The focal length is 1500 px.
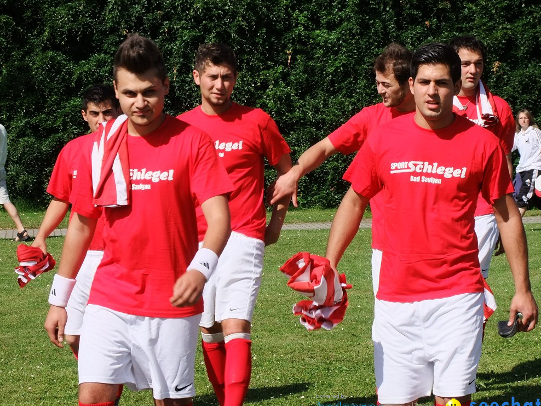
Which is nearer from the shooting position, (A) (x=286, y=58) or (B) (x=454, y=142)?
(B) (x=454, y=142)

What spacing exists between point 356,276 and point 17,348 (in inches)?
298

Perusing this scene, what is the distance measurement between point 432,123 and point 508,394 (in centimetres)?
421

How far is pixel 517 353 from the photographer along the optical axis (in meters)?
14.0

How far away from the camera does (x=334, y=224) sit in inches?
338

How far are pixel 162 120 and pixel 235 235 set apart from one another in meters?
3.00

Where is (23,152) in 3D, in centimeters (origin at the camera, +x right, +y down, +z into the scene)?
(-593, -122, 3612)

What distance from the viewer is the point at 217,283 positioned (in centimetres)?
1062

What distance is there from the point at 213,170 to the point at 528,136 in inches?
947

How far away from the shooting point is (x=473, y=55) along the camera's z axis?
11.4m

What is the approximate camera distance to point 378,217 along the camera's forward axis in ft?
33.3

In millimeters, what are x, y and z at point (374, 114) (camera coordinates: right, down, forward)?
(746, -634, 10800)

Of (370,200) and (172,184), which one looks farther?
(370,200)

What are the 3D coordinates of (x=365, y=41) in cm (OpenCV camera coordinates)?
(240, -407, 3798)

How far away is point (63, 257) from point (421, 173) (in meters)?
1.94

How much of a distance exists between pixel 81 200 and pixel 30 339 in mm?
7963

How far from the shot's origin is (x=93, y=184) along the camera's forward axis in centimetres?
772

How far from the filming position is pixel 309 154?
35.4 feet

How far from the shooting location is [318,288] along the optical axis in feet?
25.4

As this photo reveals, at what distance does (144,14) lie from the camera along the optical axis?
37.5m

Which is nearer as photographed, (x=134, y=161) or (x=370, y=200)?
(x=134, y=161)

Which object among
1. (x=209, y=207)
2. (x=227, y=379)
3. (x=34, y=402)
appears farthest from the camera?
(x=34, y=402)

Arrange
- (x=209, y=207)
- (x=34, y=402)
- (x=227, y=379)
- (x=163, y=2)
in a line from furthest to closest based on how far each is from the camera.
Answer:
(x=163, y=2)
(x=34, y=402)
(x=227, y=379)
(x=209, y=207)
